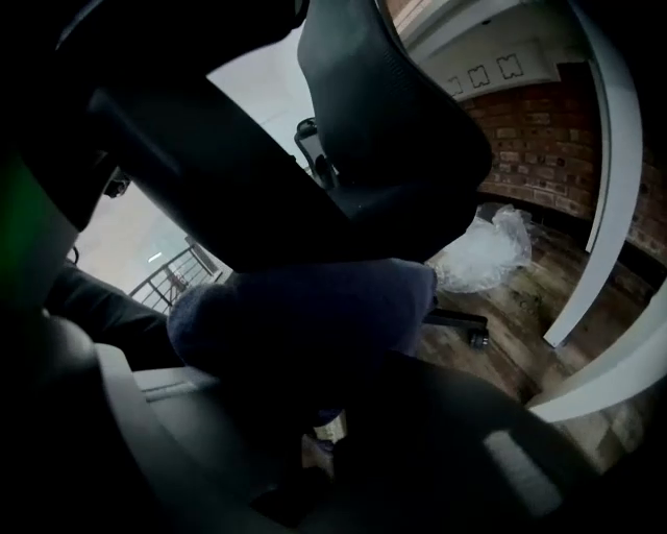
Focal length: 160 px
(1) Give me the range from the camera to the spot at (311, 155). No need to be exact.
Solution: 4 ft.
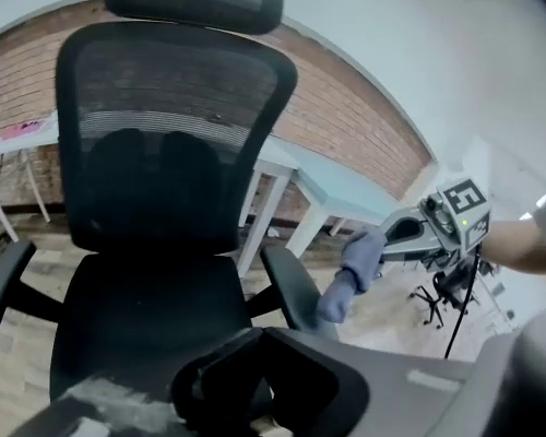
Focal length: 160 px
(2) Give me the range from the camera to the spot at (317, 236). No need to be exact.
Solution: 6 ft.
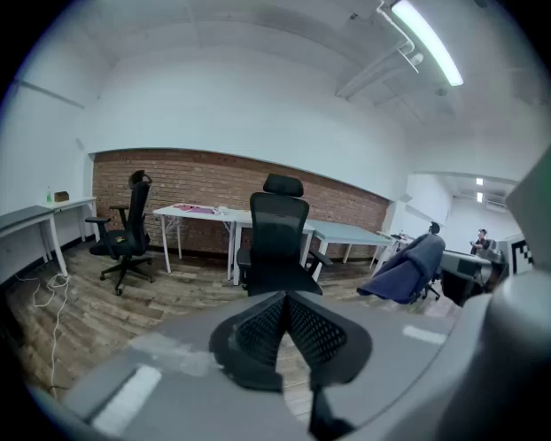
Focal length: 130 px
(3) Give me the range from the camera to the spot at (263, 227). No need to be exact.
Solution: 3 ft.
